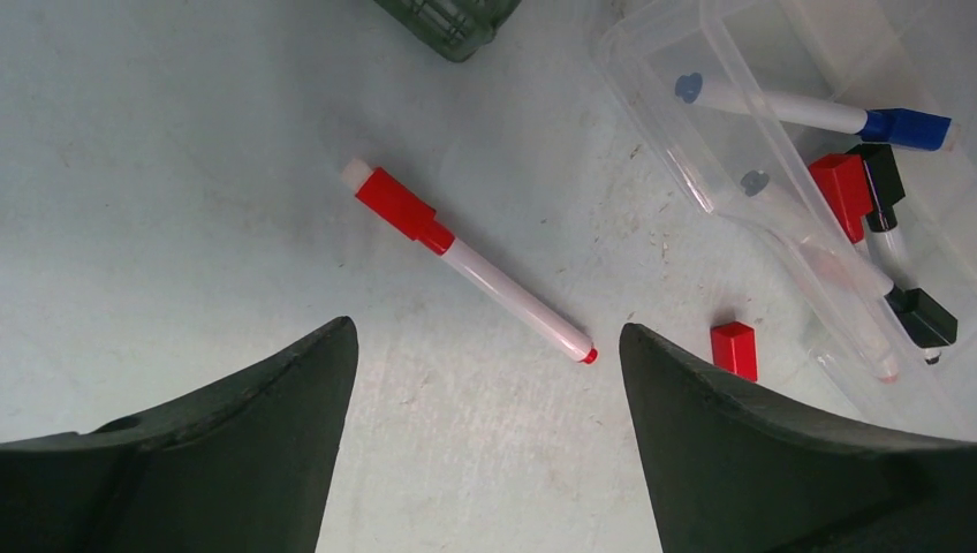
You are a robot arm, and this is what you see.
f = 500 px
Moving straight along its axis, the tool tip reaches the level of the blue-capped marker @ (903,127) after 7.2 cm.
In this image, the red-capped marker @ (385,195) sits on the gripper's left.
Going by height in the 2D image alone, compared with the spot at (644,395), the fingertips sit higher.
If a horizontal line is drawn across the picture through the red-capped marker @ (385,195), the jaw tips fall below it.
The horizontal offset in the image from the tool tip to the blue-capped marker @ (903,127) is 15.0 cm to the right.
